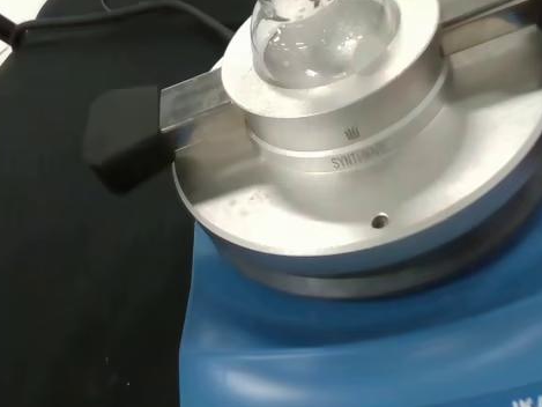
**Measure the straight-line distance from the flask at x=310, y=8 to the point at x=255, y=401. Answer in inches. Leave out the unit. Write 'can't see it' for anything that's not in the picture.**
5.2

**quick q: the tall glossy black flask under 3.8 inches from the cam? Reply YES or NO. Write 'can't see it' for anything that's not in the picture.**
can't see it

